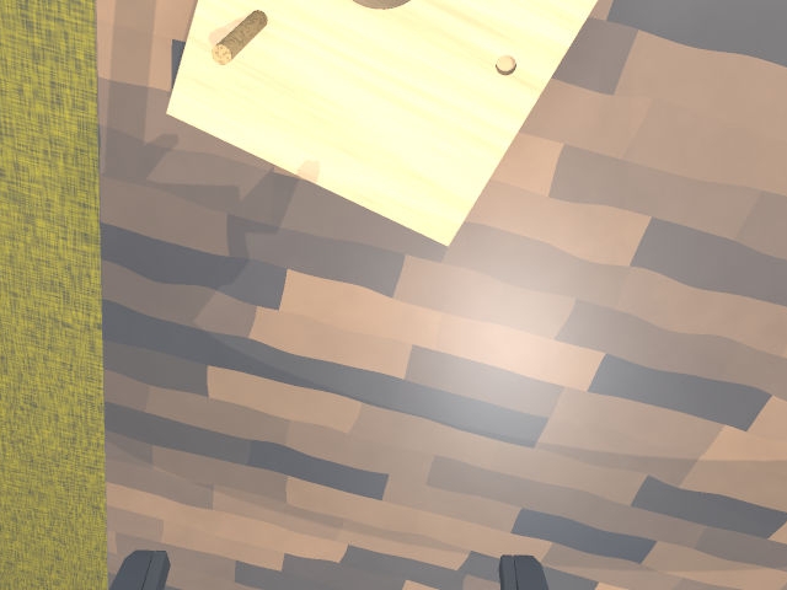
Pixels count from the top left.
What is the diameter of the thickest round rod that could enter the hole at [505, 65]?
~1.0 centimetres

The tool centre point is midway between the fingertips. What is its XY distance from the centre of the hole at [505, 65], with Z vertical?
~2.8 centimetres

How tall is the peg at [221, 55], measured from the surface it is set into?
~5.7 centimetres

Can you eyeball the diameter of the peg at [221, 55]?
~0.9 centimetres

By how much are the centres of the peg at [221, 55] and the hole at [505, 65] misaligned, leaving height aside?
~12.3 centimetres

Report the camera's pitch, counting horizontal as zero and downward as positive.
~54°

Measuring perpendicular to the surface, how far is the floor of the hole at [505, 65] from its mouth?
~0.7 centimetres

